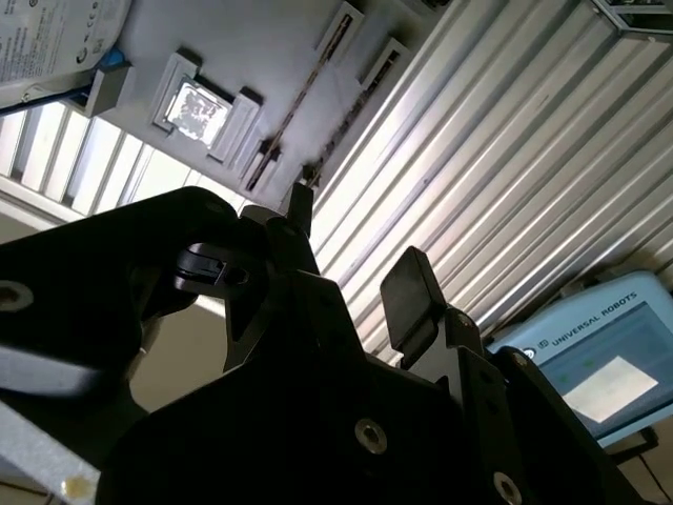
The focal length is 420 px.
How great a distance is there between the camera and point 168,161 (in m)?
0.322

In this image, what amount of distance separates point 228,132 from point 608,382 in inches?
16.73

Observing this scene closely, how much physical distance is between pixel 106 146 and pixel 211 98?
10.0cm

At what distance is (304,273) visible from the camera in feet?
0.317

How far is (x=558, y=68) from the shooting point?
0.953 ft

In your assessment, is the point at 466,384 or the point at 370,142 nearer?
the point at 466,384

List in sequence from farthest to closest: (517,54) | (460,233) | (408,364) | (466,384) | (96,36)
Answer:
(460,233), (517,54), (96,36), (408,364), (466,384)

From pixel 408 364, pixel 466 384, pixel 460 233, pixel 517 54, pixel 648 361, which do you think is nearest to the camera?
pixel 466 384

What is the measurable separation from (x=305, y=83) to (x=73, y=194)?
0.212m

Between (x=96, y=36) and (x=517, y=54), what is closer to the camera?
(x=96, y=36)

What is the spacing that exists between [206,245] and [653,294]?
1.301ft

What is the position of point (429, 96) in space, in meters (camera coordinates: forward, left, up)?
(0.300, -0.068, 0.112)

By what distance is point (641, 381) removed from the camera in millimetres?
410

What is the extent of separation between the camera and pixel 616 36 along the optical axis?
280 mm

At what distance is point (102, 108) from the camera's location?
0.273 metres

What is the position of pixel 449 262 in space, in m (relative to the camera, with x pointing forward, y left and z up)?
(0.374, -0.103, -0.010)

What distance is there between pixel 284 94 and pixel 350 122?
5.1 centimetres

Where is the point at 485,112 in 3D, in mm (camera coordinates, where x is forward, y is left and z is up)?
(305, -111, 103)

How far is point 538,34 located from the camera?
0.279 meters

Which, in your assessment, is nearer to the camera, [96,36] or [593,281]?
[96,36]

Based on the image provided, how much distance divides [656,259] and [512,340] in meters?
0.150

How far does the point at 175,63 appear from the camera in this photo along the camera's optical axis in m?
0.272

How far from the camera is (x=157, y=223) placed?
9.1 cm
